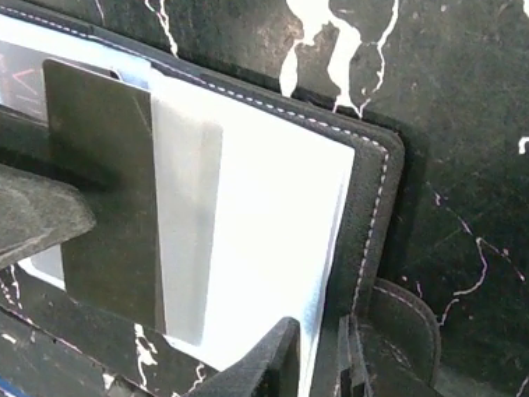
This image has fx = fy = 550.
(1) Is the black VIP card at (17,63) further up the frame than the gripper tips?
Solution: Yes.
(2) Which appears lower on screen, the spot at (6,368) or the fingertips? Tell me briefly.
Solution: The spot at (6,368) is lower in the image.
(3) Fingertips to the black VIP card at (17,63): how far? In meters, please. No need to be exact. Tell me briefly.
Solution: 0.12m, roughly.
